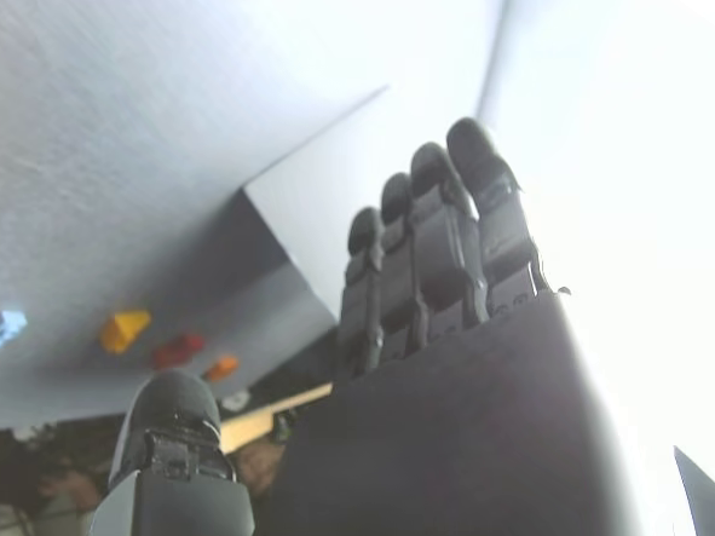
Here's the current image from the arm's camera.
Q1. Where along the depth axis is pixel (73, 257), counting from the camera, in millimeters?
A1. approx. 270 millimeters

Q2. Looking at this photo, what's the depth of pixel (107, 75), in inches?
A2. approx. 7.5 inches

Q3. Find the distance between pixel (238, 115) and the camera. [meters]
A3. approx. 0.255 meters

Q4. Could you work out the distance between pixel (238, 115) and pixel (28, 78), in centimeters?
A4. approx. 10.6 centimeters

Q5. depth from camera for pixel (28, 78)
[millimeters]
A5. approx. 171 millimeters

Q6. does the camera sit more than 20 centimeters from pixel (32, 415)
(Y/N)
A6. Y

